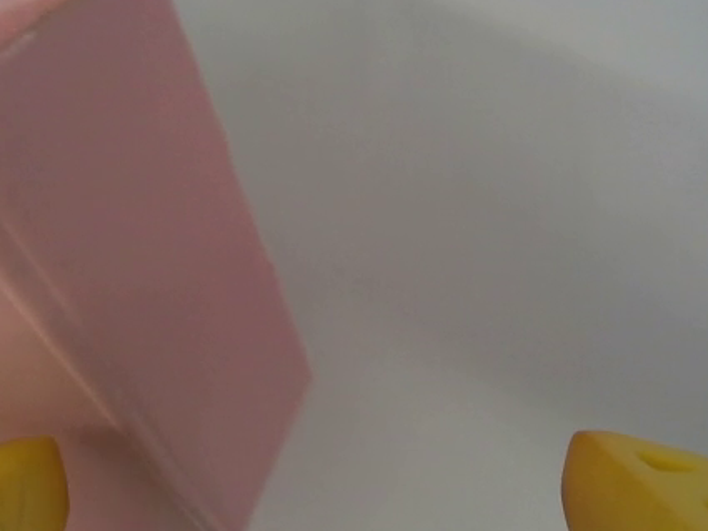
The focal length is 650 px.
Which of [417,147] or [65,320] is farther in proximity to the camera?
[417,147]

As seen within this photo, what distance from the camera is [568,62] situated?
0.321 meters

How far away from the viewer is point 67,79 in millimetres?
79

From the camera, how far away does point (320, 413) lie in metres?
0.272

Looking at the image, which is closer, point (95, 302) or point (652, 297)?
point (95, 302)

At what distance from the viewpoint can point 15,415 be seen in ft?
0.307

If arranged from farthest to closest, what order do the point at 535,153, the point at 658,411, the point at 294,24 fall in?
the point at 294,24 → the point at 535,153 → the point at 658,411

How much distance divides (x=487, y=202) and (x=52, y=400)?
23.6 centimetres

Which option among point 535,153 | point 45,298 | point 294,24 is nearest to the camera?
point 45,298

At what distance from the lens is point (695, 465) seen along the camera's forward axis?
3.29 inches

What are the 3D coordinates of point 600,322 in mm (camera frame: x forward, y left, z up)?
(272, -99, -22)

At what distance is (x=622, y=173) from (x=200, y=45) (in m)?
0.231

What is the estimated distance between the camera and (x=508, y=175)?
0.302 meters

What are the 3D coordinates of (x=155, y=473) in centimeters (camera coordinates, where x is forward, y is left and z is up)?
(10.5, 3.2, -3.3)

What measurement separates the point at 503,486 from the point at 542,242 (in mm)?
102

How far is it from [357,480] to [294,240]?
10.8cm

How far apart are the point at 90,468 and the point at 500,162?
24.4 cm

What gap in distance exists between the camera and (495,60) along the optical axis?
326mm

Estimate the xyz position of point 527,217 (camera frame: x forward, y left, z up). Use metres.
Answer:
(0.293, -0.076, 0.022)

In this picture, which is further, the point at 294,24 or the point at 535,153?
the point at 294,24

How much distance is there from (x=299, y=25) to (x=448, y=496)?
0.250 metres

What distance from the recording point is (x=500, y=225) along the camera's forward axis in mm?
293

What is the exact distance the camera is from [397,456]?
0.860ft
